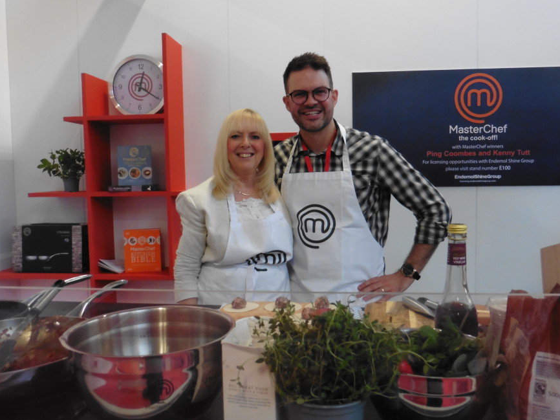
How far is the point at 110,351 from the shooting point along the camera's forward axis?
740mm

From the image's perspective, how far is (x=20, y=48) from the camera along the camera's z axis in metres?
3.04

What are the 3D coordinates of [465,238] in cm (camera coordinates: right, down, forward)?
(28, 4, 70)

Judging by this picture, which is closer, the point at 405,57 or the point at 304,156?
the point at 304,156

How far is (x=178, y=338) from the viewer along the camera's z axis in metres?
0.77

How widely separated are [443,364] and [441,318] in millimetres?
96

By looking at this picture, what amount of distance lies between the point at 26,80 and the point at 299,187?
2.25 metres

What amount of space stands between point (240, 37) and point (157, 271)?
1.50 metres

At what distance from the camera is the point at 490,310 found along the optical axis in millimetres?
667

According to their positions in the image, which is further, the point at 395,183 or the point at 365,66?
the point at 365,66

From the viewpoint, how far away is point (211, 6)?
2.80m

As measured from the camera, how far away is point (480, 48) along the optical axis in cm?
262

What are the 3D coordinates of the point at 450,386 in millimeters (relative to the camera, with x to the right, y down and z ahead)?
(215, 223, 579)

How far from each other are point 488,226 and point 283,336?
2399 mm

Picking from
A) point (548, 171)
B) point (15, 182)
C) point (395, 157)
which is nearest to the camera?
point (395, 157)

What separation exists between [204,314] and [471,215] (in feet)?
7.53

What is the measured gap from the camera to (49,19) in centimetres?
299

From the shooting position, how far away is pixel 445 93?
104 inches

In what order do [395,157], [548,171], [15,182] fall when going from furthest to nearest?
[15,182]
[548,171]
[395,157]

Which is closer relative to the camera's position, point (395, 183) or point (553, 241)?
point (395, 183)

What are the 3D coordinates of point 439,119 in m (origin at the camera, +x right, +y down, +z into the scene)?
(0.93, -0.53, 2.65)

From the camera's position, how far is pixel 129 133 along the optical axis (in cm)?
295

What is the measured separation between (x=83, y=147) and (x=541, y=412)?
2.96 meters
